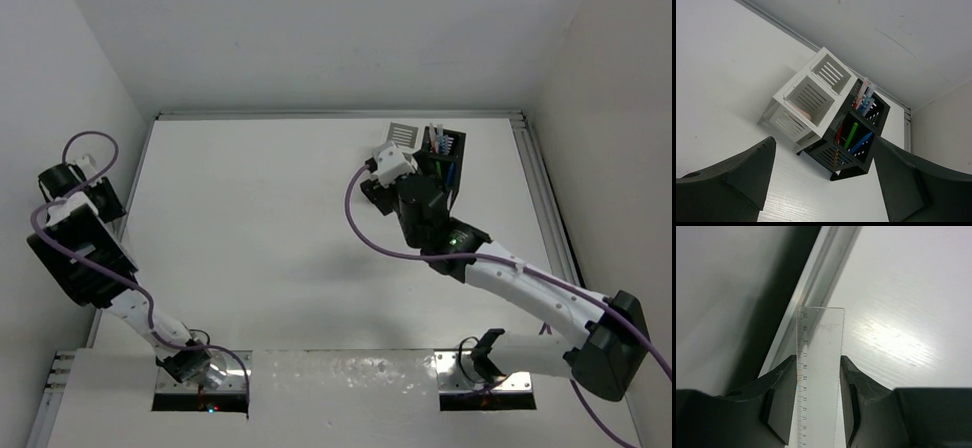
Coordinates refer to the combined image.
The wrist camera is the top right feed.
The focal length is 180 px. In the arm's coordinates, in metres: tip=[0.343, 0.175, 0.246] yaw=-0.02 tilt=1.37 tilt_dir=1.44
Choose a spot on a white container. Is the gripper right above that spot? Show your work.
White container: pixel (810, 99)
Going straight down, the gripper lands at: (760, 181)
Error right in the picture ≈ 0.064 m
Error up in the picture ≈ 0.161 m
Picture right, in the arm's axes = (cos(yaw), sin(yaw)) = (cos(-0.02), sin(-0.02)) = (1.000, -0.020)
Picture up, in the arm's axes = (-sin(yaw), cos(yaw)) = (0.020, 1.000)
Move = error right × picture right + error up × picture up = 0.064 × (1.000, -0.020) + 0.161 × (0.020, 1.000) = (0.067, 0.160) m
New position = tip + move = (0.343, 0.175) + (0.067, 0.160) = (0.410, 0.335) m
Distance to move = √(0.067² + 0.160²) = 0.173 m
Lined up (within 0.02 m)? 0.173 ≥ 0.02, so no
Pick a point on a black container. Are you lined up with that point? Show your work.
Black container: pixel (859, 134)
Going straight down, the gripper lands at: (760, 181)
Error right in the picture ≈ 0.176 m
Error up in the picture ≈ 0.098 m
Picture right, in the arm's axes = (cos(yaw), sin(yaw)) = (cos(-0.02), sin(-0.02)) = (1.000, -0.020)
Picture up, in the arm's axes = (-sin(yaw), cos(yaw)) = (0.020, 1.000)
Move = error right × picture right + error up × picture up = 0.176 × (1.000, -0.020) + 0.098 × (0.020, 1.000) = (0.178, 0.094) m
New position = tip + move = (0.343, 0.175) + (0.178, 0.094) = (0.521, 0.269) m
Distance to move = √(0.178² + 0.094²) = 0.201 m
Lined up (within 0.02 m)? 0.201 ≥ 0.02, so no
